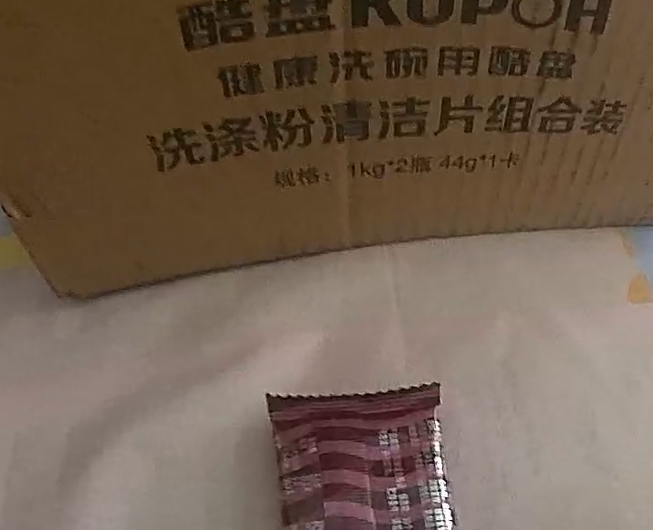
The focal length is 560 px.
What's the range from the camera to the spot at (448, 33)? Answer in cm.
12.7 cm

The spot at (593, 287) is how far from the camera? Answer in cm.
17.2 cm

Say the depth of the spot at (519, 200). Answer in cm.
17.4 cm

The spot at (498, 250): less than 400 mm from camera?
Yes

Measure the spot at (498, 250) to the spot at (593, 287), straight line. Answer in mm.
35 mm

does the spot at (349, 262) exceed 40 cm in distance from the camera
No

